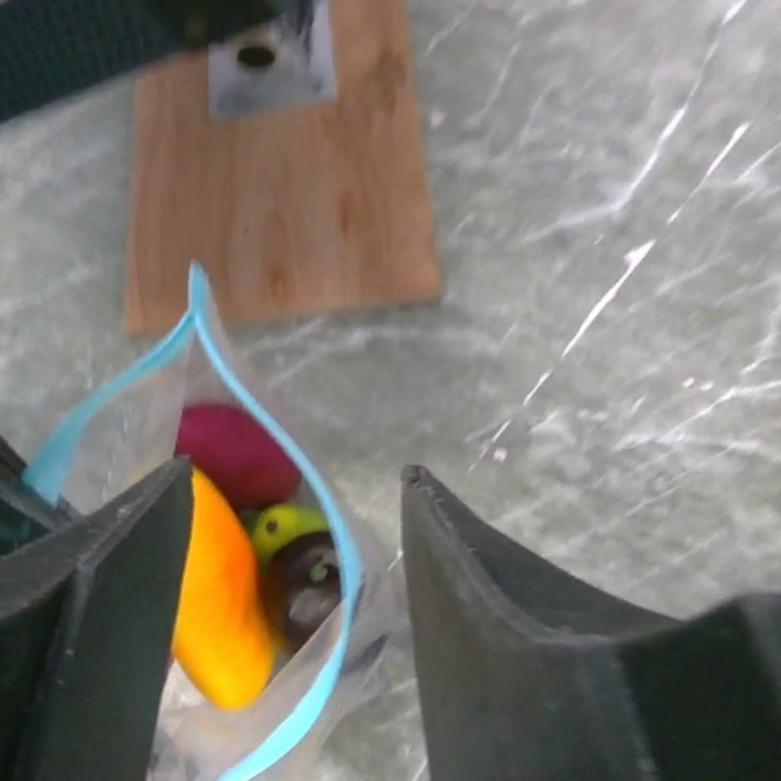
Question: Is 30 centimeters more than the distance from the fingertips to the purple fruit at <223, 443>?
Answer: yep

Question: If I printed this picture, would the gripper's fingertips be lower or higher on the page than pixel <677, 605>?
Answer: higher

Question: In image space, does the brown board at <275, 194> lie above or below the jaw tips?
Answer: above

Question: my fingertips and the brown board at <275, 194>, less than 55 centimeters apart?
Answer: yep

